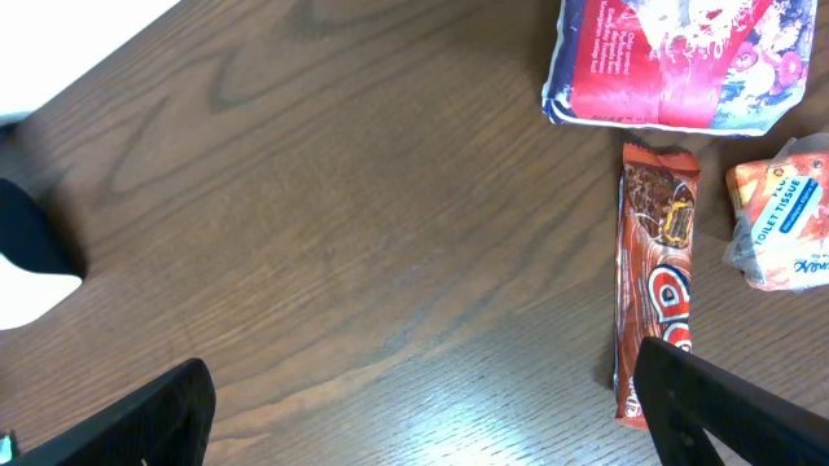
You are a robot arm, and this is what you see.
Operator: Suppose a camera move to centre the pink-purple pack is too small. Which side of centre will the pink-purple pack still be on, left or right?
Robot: right
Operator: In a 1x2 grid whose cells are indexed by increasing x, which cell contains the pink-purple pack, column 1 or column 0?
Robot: column 1
